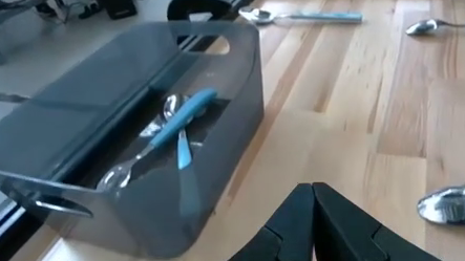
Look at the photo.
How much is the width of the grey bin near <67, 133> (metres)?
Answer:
about 0.162 metres
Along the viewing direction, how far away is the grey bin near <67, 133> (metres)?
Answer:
about 0.282 metres
